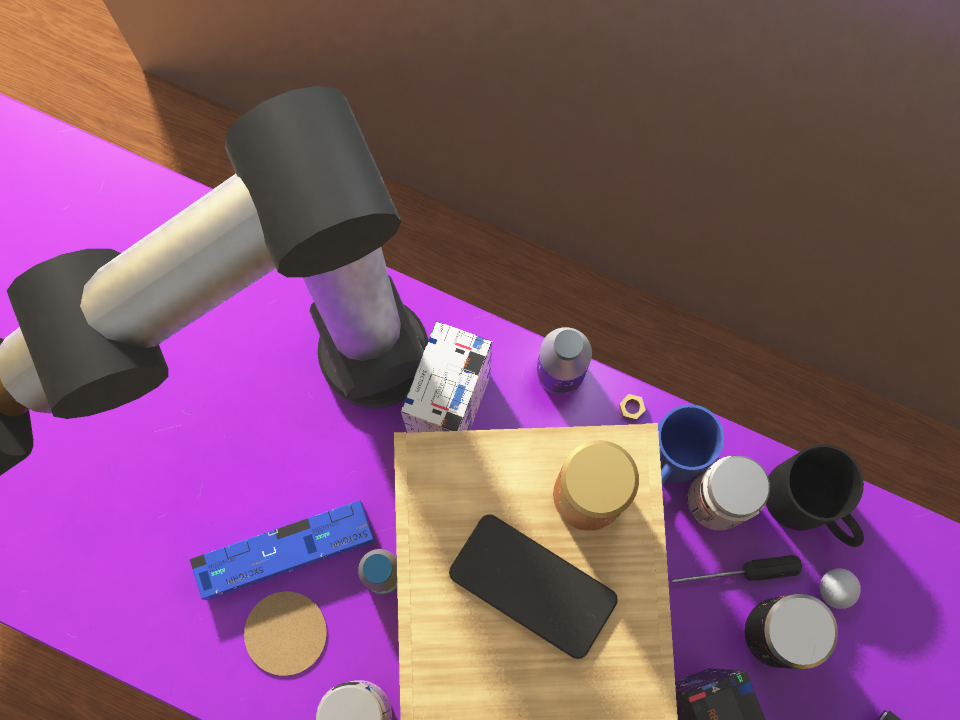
Depth of the phone seen at (x=533, y=586) from the viewer? Answer: 1.2 m
Checking: how far is the nut seen at (x=637, y=401) from my camera right now? Answer: 1.5 m
Between point (x=439, y=284) and the can seen at (x=791, y=632), which is further from where the shot was taken? Answer: point (x=439, y=284)
Find the distance between the nut seen at (x=637, y=401) and the phone seen at (x=533, y=586). Answer: 0.3 m
Depth of point (x=350, y=719) from the viewer? Answer: 1.3 m
Quick one: depth of point (x=830, y=628)? Answer: 1.3 m
How far away does point (x=295, y=614) sit from the point where this was shot? Answer: 1.4 m
Would you say point (x=342, y=692) lies more than 2.8 m from where the camera is? Answer: no
